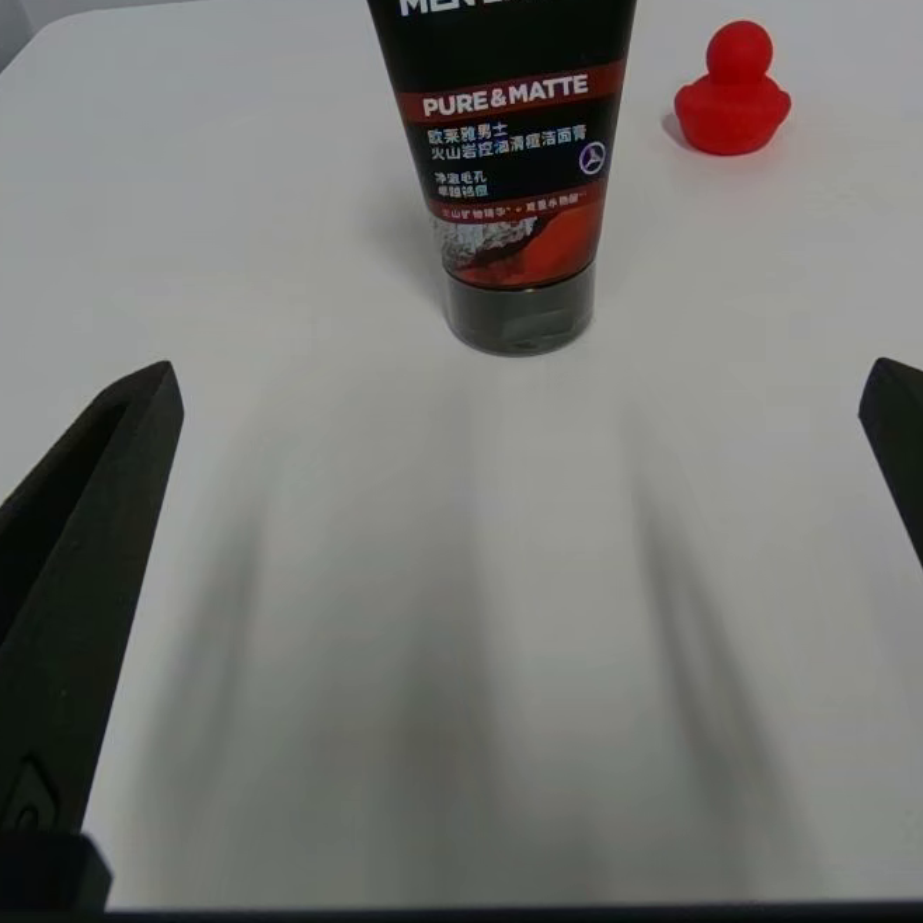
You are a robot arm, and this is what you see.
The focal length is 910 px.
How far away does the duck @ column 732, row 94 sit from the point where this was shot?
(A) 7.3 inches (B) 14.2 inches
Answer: B
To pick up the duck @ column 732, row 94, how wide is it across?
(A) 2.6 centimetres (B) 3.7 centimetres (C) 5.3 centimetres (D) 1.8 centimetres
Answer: B
